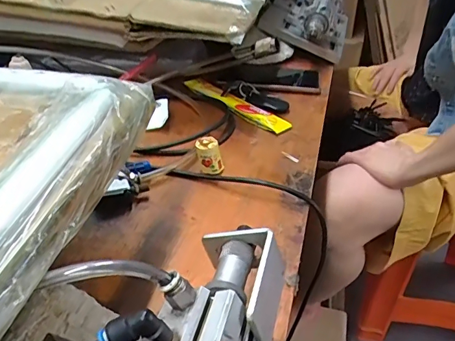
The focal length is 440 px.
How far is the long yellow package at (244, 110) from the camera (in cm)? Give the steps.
Endpoints: (184, 81), (287, 130)
Real span ≈ 16.9 cm
Span in the image = √((287 - 184)² + (130 - 81)²) = 114 px
Distance from the camera = focal length × real span / span in the image = 440 × 16.9 / 114 = 65.2 cm
